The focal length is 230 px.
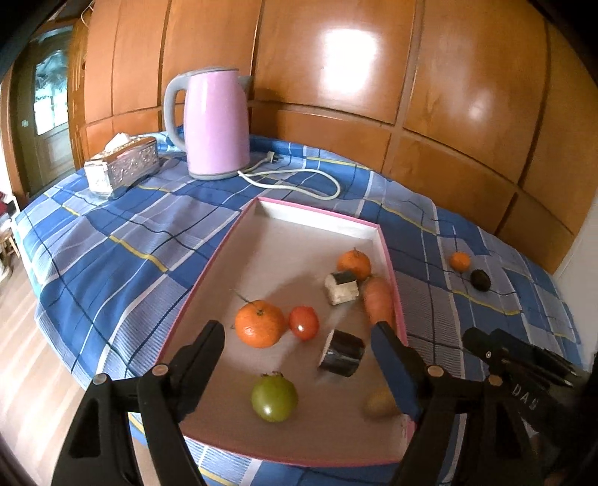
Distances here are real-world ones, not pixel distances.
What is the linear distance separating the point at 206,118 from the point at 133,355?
0.410 meters

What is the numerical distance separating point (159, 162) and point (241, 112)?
11.11 inches

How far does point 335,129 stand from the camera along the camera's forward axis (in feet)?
1.596

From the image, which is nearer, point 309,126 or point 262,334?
point 262,334

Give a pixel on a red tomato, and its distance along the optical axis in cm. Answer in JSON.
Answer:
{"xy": [303, 323], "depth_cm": 18.1}

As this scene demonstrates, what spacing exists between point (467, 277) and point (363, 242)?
0.201 meters

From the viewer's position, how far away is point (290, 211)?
0.324 m

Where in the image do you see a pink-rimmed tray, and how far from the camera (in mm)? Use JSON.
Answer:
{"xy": [299, 239], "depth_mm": 302}

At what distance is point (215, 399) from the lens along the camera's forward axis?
0.140m

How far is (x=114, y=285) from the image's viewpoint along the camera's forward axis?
20.2 cm

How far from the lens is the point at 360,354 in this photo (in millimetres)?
154

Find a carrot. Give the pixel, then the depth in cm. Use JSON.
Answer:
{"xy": [378, 299], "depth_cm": 21.0}

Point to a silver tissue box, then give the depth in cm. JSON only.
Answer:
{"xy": [121, 166], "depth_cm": 34.9}

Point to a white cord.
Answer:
(295,187)

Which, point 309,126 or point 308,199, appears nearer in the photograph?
point 308,199

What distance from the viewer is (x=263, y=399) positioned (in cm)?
12.3

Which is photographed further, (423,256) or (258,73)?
(258,73)

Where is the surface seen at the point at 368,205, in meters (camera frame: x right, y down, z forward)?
(0.130, -0.101, 0.393)

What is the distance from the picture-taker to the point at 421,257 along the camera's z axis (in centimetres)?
33.1

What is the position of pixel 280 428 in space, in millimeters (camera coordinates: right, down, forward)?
(-12, 120, 132)

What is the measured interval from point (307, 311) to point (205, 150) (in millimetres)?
384

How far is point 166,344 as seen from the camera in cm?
13.8

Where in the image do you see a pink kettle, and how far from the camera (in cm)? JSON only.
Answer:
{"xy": [215, 123], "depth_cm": 36.5}
